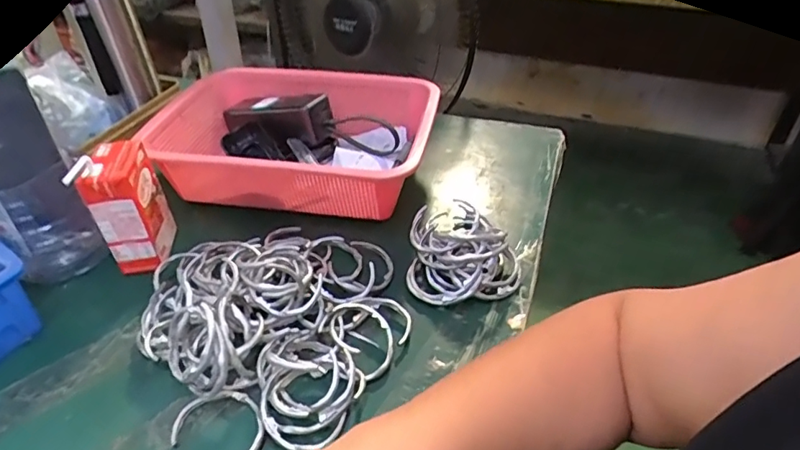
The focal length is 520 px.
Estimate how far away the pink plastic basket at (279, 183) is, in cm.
59.0
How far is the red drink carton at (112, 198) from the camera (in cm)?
48.3
